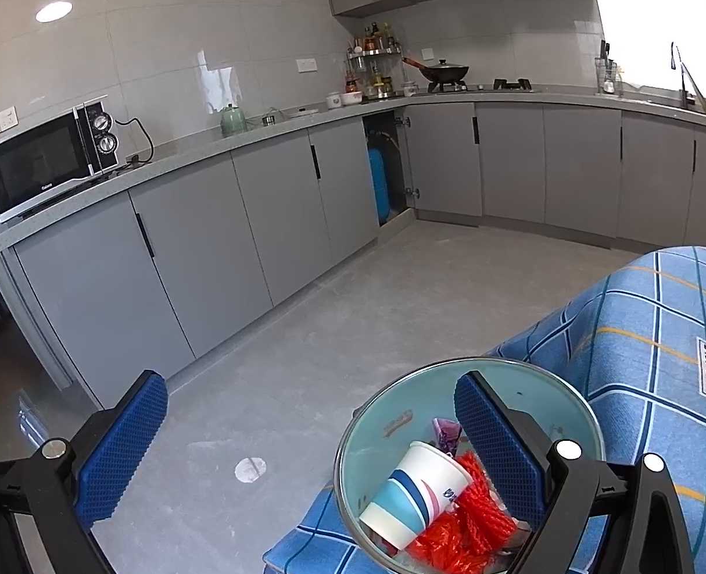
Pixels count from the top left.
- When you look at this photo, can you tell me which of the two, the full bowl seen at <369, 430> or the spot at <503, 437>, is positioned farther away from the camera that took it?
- The full bowl seen at <369, 430> lies farther out.
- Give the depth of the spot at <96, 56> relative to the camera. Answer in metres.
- Maybe 1.043 metres.
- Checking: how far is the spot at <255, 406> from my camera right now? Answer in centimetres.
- It's about 112.8 centimetres away.
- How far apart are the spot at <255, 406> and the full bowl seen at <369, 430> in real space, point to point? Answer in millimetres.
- Close to 919 millimetres.
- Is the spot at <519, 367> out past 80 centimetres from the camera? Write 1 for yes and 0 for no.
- 0
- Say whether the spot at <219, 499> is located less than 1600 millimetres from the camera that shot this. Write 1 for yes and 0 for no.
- 1
